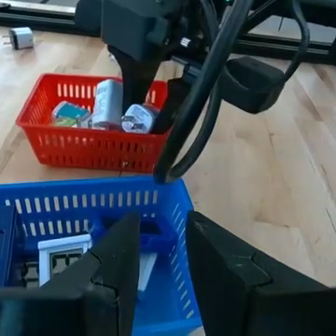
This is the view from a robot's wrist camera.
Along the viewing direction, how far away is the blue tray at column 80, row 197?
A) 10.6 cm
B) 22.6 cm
B) 22.6 cm
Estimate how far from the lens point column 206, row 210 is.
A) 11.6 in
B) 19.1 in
A) 11.6 in
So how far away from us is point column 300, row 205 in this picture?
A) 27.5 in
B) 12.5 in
B) 12.5 in
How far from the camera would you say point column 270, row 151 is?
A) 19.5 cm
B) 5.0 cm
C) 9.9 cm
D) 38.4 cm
D) 38.4 cm
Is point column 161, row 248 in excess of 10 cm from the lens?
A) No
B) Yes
B) Yes
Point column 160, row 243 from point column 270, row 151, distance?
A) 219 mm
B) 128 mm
A) 219 mm
